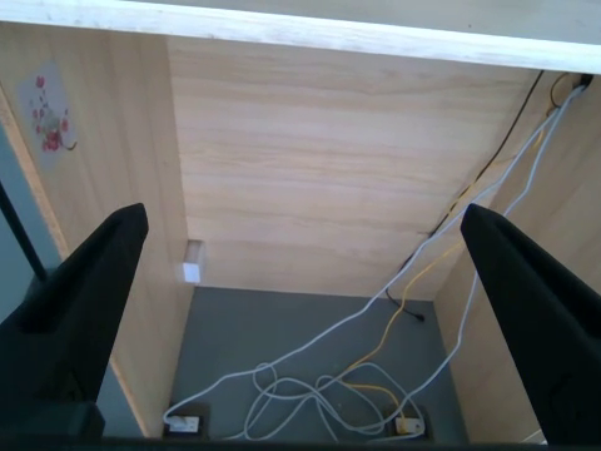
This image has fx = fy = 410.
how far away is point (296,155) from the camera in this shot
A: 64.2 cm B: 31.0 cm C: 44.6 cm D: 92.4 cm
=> D
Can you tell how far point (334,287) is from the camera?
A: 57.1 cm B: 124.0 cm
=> B
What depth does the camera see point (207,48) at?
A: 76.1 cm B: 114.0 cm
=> A
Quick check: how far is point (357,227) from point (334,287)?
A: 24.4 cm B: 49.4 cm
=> A
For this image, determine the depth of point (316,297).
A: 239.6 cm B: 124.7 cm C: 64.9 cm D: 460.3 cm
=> B
